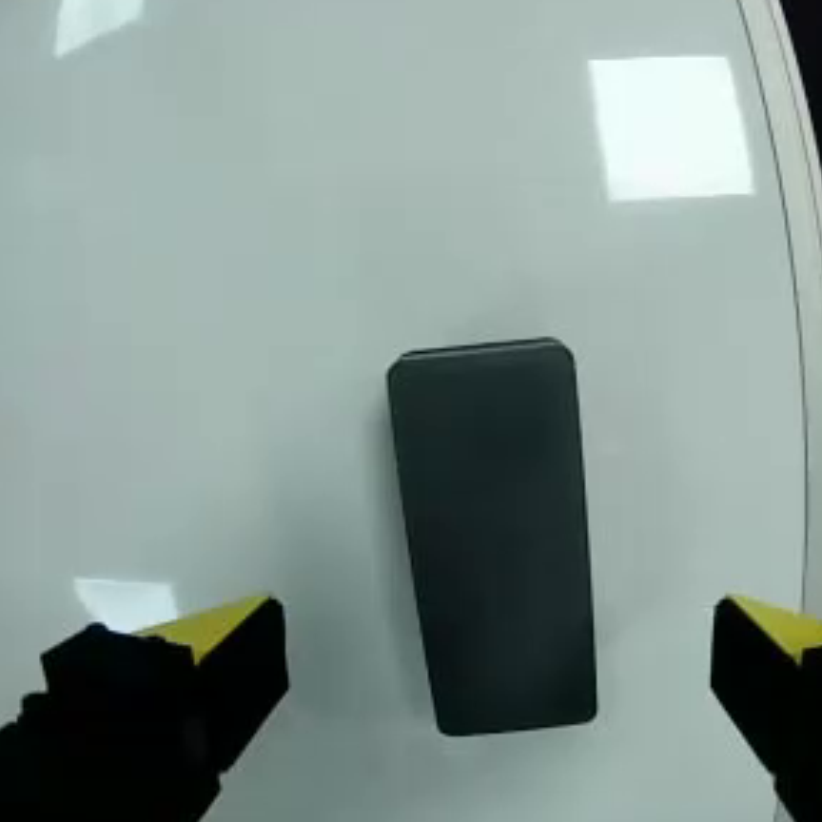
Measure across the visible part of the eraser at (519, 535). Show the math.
True size ~ 4.6 cm
Edges: (406, 546), (586, 530)
Size in pixels = sqrt((586 - 406)**2 + (546 - 530)**2) = 181 px
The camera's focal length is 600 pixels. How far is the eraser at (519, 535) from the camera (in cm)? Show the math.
Distance from the camera = focal length * true size / size in pixels = 600 * 4.6 / 181 = 15.2 cm
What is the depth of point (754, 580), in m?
0.18
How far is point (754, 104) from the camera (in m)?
0.17
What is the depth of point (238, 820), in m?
0.20
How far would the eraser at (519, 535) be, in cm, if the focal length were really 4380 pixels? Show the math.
Distance from the camera = focal length * true size / size in pixels = 4380 * 4.6 / 181 = 111.3 cm
